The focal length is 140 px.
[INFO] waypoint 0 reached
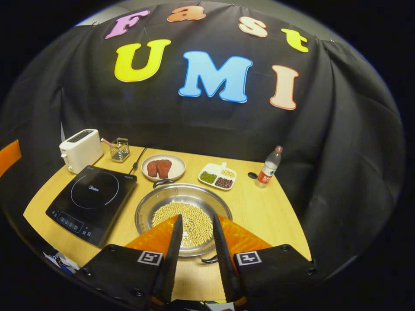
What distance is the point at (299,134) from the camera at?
approximately 730 mm
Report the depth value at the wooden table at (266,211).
approximately 462 mm
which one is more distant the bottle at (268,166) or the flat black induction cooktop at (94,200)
the bottle
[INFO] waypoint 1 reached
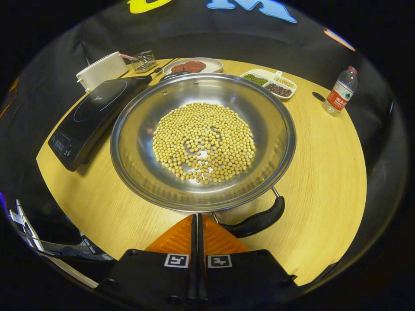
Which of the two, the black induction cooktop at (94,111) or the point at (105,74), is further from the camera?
the point at (105,74)
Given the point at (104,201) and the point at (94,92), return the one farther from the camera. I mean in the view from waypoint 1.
the point at (94,92)
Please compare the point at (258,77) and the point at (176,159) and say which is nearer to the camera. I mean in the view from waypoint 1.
the point at (176,159)
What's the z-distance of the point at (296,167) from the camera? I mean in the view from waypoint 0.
approximately 815 mm
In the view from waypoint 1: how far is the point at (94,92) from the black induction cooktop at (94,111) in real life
approximately 179 mm
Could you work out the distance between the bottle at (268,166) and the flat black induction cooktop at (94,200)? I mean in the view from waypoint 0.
approximately 672 mm
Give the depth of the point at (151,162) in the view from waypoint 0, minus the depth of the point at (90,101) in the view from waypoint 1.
341 mm
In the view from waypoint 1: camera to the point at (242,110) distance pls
approximately 240 mm
